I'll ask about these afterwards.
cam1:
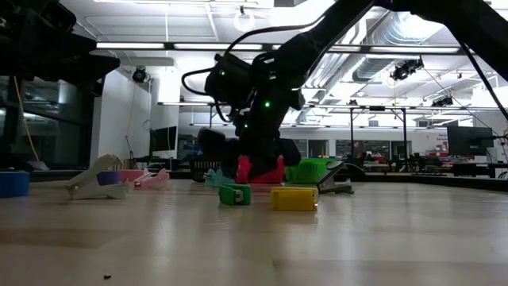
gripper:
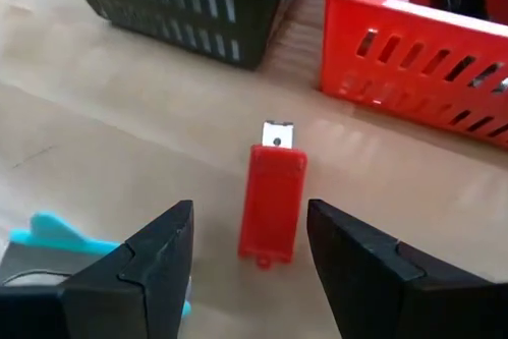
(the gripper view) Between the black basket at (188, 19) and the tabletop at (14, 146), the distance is 9 centimeters.
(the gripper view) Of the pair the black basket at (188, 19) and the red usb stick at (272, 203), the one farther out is the black basket.
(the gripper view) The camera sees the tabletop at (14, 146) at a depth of 14 centimeters.
